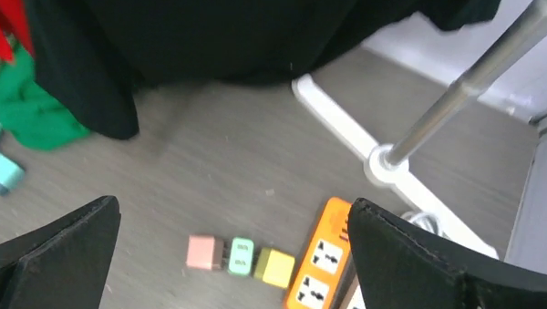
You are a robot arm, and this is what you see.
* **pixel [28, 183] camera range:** 51.7 cm.
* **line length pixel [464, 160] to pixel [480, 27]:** 19.4 cm.
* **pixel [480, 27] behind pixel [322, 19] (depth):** 17.0 cm.
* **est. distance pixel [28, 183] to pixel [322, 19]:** 44.2 cm.
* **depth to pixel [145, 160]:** 55.3 cm.
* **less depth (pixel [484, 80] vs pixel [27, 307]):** Pixel [27, 307].
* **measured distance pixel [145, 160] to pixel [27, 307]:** 49.0 cm.
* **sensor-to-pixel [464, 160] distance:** 62.5 cm.
